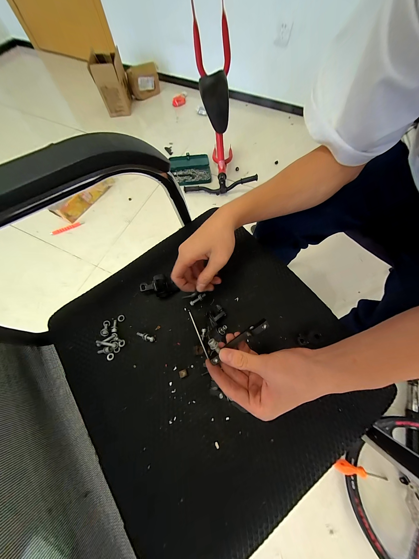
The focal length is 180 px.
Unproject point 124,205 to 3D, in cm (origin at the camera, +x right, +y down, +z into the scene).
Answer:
(-43.8, -38.2, 91.9)

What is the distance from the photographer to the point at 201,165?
107.4 centimetres

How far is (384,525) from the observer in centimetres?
55.6

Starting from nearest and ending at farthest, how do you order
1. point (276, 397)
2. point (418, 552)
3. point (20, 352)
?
point (276, 397)
point (20, 352)
point (418, 552)

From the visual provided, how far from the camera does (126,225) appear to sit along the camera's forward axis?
3.166 ft

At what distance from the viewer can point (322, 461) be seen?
253 millimetres

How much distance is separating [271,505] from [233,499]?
51mm

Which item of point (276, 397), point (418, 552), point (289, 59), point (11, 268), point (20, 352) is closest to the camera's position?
point (276, 397)

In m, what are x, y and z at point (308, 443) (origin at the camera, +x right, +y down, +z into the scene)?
(0.142, 0.235, 0.256)

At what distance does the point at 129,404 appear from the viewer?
0.939ft

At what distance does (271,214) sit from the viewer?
296 millimetres

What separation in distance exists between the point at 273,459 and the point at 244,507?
6.8 cm

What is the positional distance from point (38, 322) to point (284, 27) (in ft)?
6.60

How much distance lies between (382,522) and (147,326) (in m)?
0.97

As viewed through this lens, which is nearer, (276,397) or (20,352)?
(276,397)

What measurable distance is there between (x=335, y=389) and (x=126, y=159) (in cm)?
35.2

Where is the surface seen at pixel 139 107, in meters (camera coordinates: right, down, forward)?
(-0.504, -1.233, 1.284)

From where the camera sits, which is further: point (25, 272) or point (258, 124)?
point (258, 124)

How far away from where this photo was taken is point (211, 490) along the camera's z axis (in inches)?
9.62

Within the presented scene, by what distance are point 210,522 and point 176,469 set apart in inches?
2.72

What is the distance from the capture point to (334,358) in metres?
0.21

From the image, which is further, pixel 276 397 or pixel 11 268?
pixel 11 268

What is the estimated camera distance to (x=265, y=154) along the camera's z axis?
1143 millimetres
